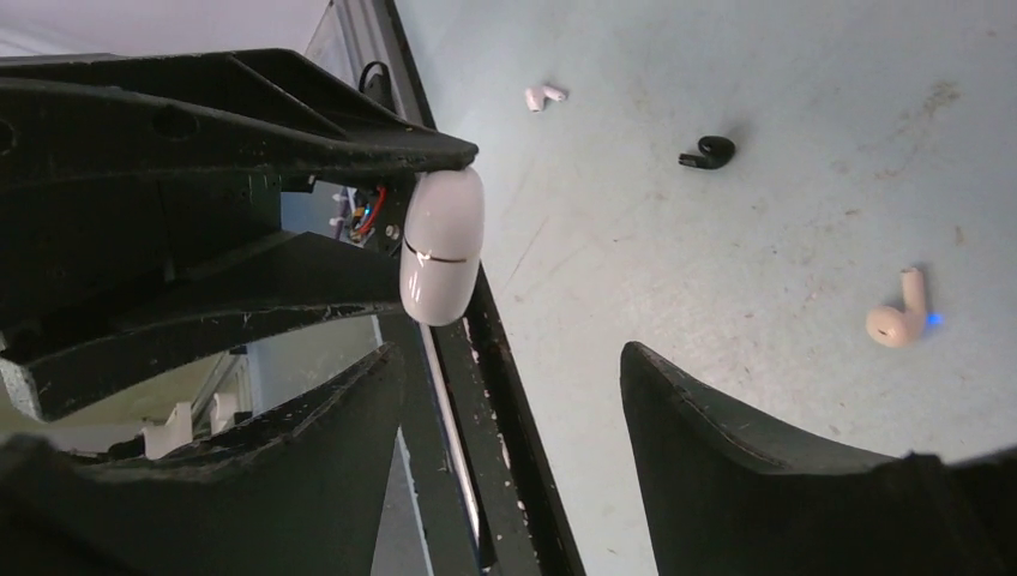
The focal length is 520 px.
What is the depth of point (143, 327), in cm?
14.1
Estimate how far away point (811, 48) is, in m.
0.24
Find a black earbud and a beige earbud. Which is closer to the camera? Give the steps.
Black earbud: pixel (715, 144), depth ~ 25.5 cm
Beige earbud: pixel (895, 327), depth ~ 19.6 cm
Compare the depths: 19.6 < 25.5
Answer: beige earbud
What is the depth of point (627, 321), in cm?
29.9
